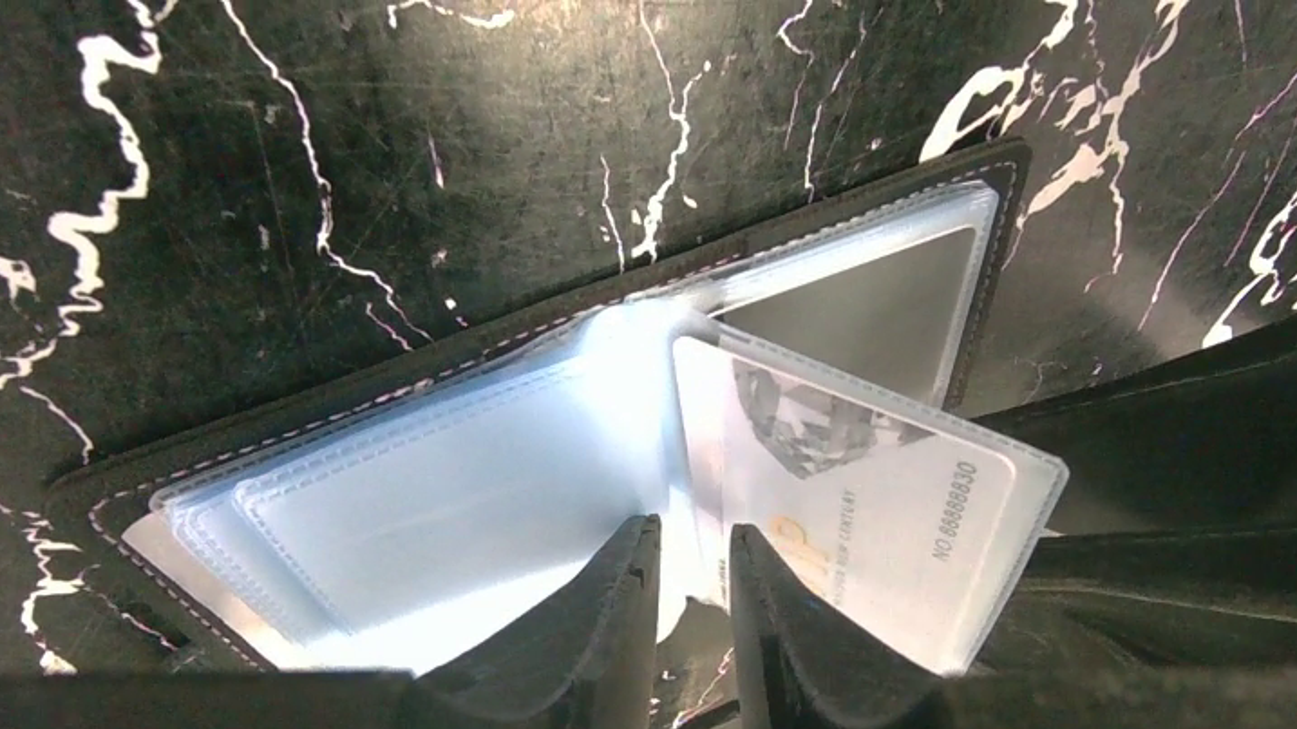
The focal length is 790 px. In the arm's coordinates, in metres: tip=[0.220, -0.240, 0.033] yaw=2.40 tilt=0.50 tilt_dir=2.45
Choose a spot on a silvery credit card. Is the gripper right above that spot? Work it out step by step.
Silvery credit card: at (894, 498)
Where the gripper would land: (671, 505)
Error right in the image ≈ 0.024 m
Error up in the image ≈ 0.026 m
Image right, in the arm's axes = (cos(yaw), sin(yaw)) = (cos(2.40), sin(2.40)) = (-0.737, 0.675)
Image up, in the arm's axes = (-sin(yaw), cos(yaw)) = (-0.675, -0.737)
Move = error right * image right + error up * image up = 0.024 * (-0.737, 0.675) + 0.026 * (-0.675, -0.737) = (-0.035, -0.003) m
Target = tip + move = (0.220, -0.240) + (-0.035, -0.003) = (0.185, -0.243) m
Length of the move = sqrt((-0.035)^2 + (-0.003)^2) = 0.035 m
Lined up (within 0.02 m)? 0.035 >= 0.02, so no
